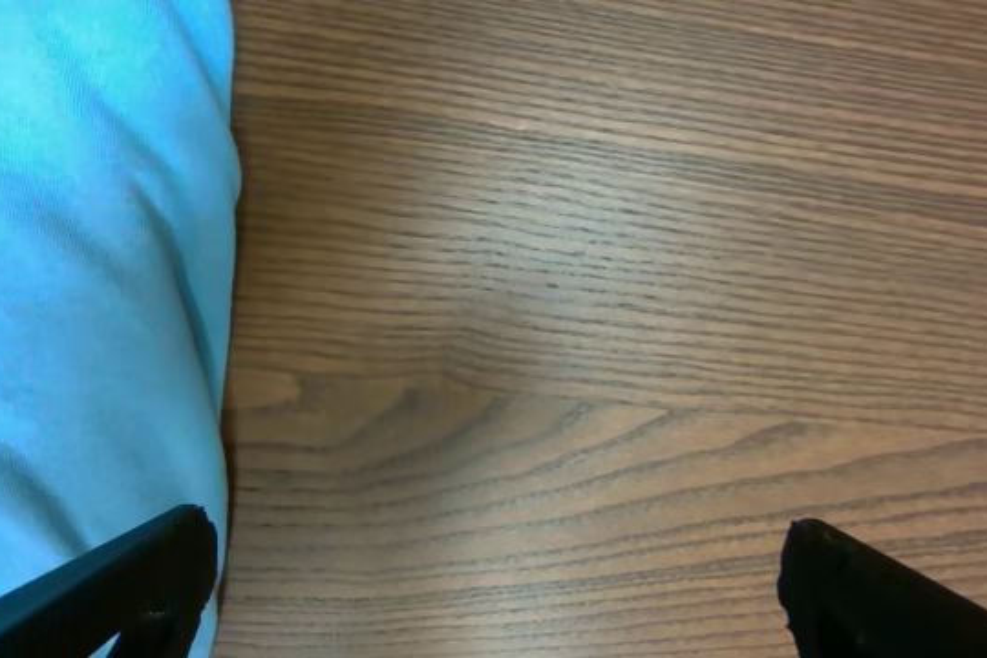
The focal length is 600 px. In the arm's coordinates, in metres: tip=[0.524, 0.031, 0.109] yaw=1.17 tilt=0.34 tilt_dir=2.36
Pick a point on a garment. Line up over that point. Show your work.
Garment: pixel (81, 176)
Spot straight below the gripper: (457, 381)
Offset right in the picture ≈ -0.108 m
Offset up in the picture ≈ 0.065 m
Picture right, in the arm's axes = (cos(yaw), sin(yaw)) = (cos(1.17), sin(1.17)) = (0.390, 0.921)
Picture up, in the arm's axes = (-sin(yaw), cos(yaw)) = (-0.921, 0.390)
Move = offset right * picture right + offset up * picture up = -0.108 * (0.390, 0.921) + 0.065 * (-0.921, 0.390) = (-0.102, -0.074) m
Goal = tip + move = (0.524, 0.031) + (-0.102, -0.074) = (0.422, -0.043) m
Distance to move = sqrt((-0.102)^2 + (-0.074)^2) = 0.126 m
Lined up before the move (within 0.02 m)? 0.126 >= 0.02, so no
